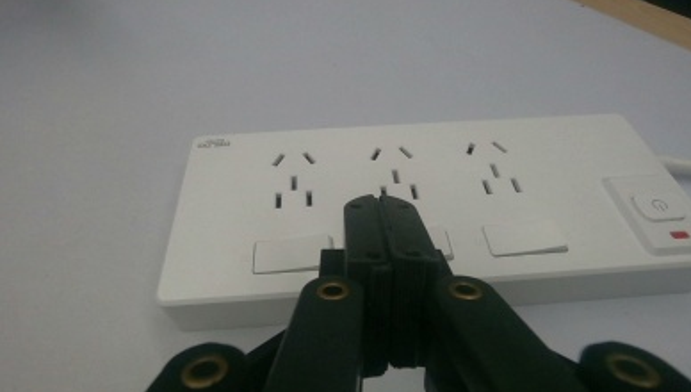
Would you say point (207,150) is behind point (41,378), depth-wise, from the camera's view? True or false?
True
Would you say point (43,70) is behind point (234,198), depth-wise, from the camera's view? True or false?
True
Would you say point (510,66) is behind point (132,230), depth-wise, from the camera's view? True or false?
True
